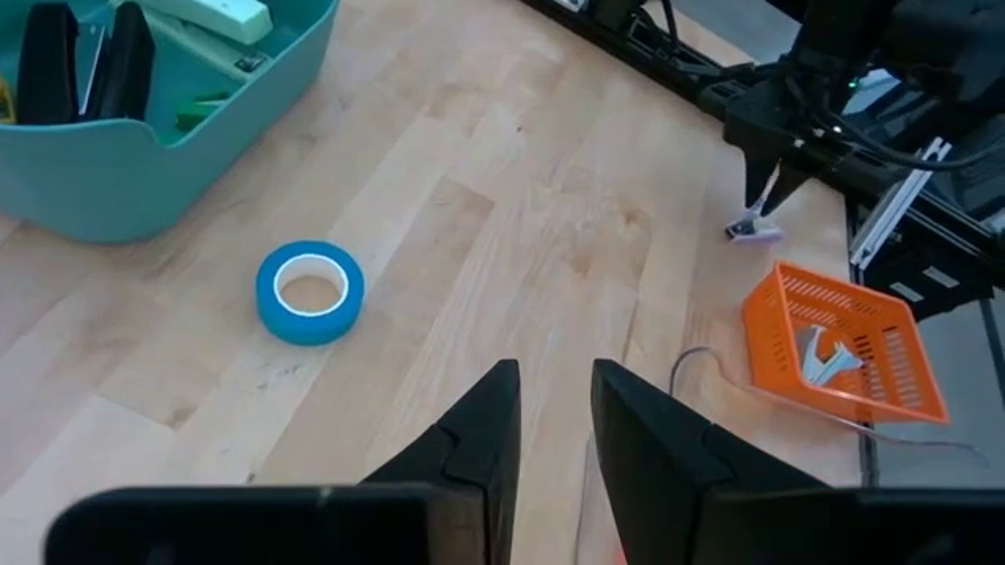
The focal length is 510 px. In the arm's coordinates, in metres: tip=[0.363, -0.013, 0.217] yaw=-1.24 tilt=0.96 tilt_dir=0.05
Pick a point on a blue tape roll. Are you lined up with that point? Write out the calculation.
Blue tape roll: at (305, 258)
Where the gripper would land, going straight down: (380, 516)
Offset right in the image ≈ -0.069 m
Offset up in the image ≈ 0.141 m
Image right, in the arm's axes = (cos(yaw), sin(yaw)) = (cos(-1.24), sin(-1.24)) = (0.325, -0.946)
Image up, in the arm's axes = (-sin(yaw), cos(yaw)) = (0.946, 0.325)
Move = offset right · image right + offset up · image up = -0.069 · (0.325, -0.946) + 0.141 · (0.946, 0.325) = (0.111, 0.111) m
New position = tip + move = (0.363, -0.013) + (0.111, 0.111) = (0.474, 0.098) m
Distance to move = √(0.111² + 0.111²) = 0.157 m
Lined up (within 0.02 m)? 0.157 ≥ 0.02, so no
